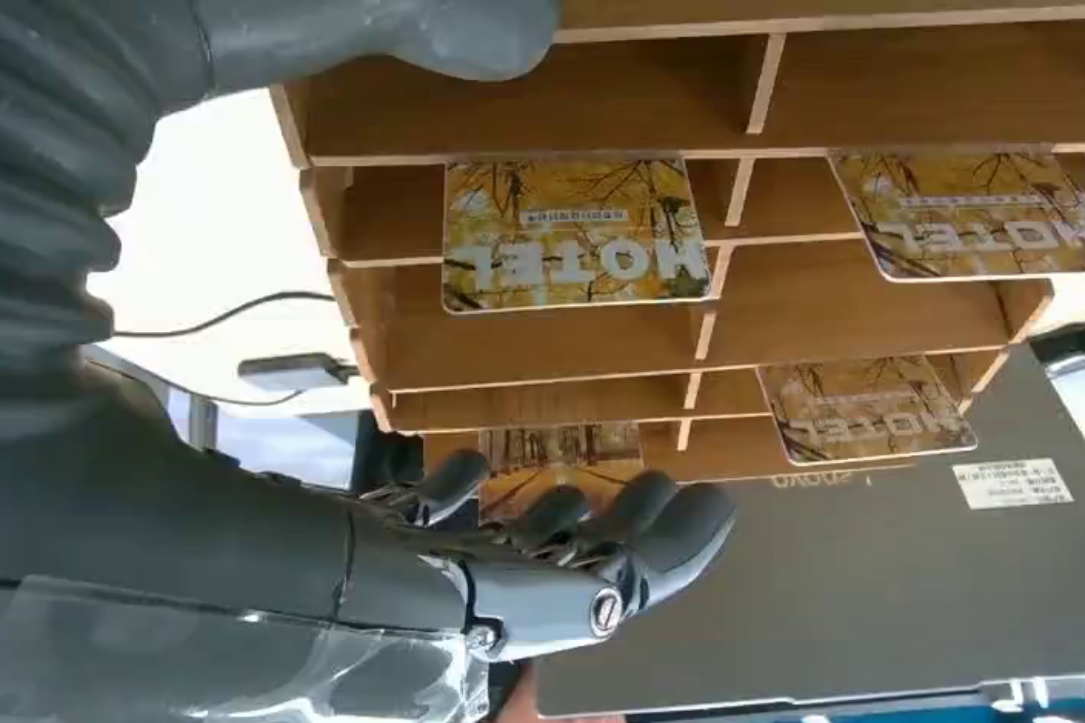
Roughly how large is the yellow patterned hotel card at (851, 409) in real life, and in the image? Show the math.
Real size: about 5.3 cm
Endpoints: (774, 416), (953, 400)
Apparent size = sqrt((953 - 774)^2 + (416 - 400)^2) = 180 px
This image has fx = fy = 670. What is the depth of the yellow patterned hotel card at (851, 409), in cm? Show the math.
Distance = focal length * real size / apparent size = 670 * 5.3 / 180 = 19.7 cm
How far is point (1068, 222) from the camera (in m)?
0.140
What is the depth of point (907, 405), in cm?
19.5
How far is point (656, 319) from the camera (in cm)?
21.3
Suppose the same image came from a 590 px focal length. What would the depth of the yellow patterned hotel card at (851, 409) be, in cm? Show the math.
Distance = focal length * real size / apparent size = 590 * 5.3 / 180 = 17.4 cm
